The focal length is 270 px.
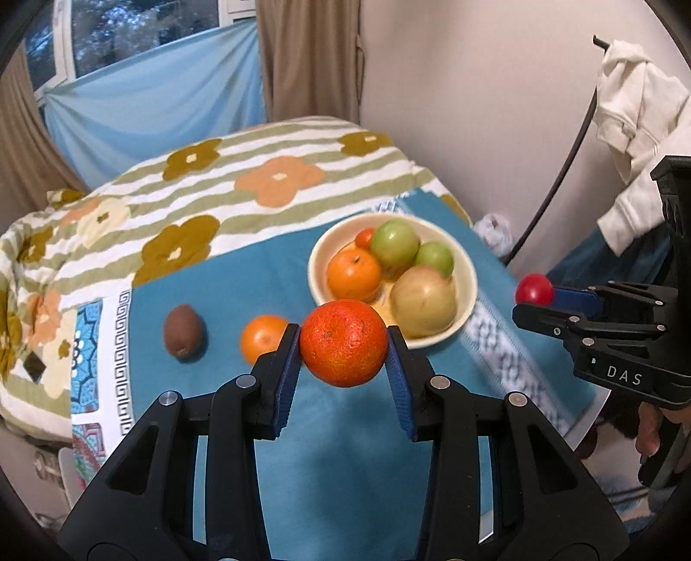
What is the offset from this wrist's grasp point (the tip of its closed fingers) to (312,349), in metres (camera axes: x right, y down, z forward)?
(-0.012, -0.001, -0.031)

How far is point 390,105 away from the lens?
108.6 centimetres

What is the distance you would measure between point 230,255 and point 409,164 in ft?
2.247

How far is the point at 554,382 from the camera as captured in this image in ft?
0.748

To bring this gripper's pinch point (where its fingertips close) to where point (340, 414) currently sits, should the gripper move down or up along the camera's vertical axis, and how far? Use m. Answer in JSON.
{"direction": "down", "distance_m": 0.108}

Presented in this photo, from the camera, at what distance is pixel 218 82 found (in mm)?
1049

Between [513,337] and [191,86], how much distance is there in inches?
62.77

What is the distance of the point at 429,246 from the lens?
30.1cm

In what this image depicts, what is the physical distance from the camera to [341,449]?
0.657 ft

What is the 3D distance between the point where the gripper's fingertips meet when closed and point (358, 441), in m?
0.149

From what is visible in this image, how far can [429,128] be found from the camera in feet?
3.105

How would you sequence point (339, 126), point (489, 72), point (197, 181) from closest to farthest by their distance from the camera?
point (489, 72)
point (197, 181)
point (339, 126)

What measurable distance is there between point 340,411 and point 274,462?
83 millimetres

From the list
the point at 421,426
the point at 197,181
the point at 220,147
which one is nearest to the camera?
the point at 421,426

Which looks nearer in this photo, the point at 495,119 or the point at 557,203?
the point at 557,203

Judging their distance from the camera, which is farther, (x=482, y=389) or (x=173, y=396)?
(x=482, y=389)

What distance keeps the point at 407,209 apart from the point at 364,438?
0.338m

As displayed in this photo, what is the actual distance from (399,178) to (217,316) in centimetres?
68.3

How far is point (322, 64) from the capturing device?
1.131 m

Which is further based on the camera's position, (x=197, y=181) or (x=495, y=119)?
(x=197, y=181)

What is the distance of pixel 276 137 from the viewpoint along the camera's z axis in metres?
0.988

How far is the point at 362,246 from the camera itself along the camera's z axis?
327 millimetres

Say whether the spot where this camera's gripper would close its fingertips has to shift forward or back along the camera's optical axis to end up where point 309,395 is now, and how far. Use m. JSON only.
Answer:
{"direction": "forward", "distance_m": 0.105}

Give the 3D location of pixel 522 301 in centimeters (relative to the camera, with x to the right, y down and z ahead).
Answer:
(12.0, 2.5, 14.9)

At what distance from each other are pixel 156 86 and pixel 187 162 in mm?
588

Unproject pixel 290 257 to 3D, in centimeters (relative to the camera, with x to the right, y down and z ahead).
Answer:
(-7.1, -0.9, 35.2)

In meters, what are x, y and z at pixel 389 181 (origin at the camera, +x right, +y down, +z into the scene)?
(0.139, -0.256, 0.784)
